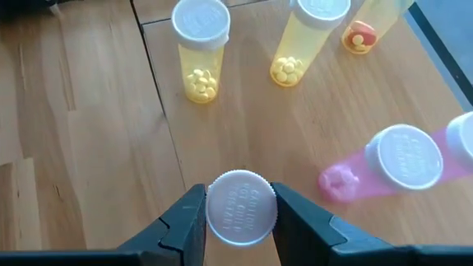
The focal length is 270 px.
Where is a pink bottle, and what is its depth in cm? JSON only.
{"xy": [391, 165], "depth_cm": 10.0}
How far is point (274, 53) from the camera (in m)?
0.18
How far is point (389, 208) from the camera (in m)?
0.16
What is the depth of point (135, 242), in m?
0.06
